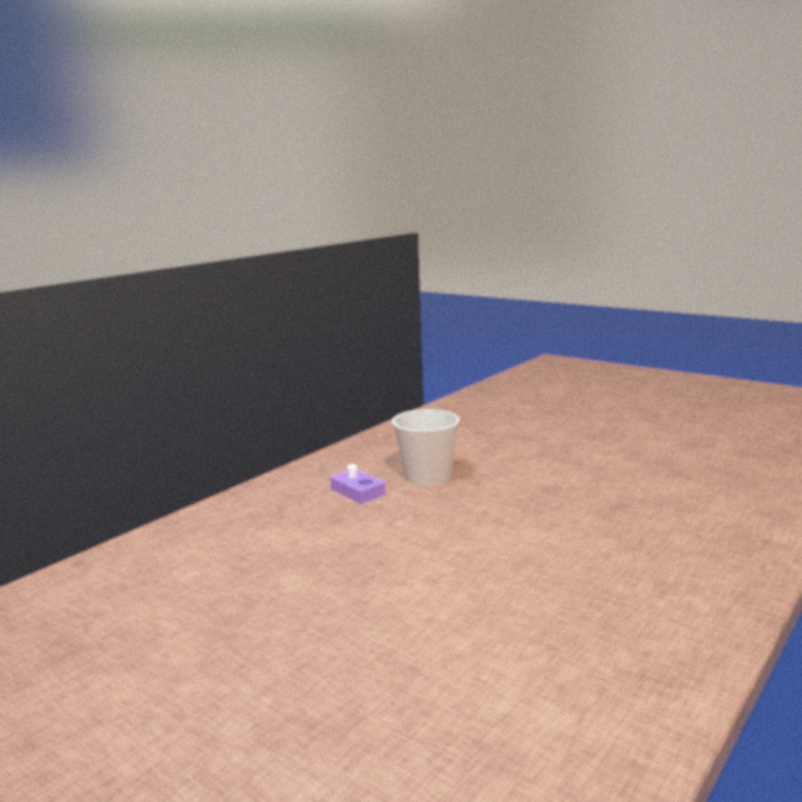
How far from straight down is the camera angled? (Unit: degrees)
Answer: 73
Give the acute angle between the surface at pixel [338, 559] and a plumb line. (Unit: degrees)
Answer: 90
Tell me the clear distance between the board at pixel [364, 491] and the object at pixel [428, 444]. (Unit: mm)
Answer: 45
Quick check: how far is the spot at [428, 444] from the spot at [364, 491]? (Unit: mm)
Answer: 104
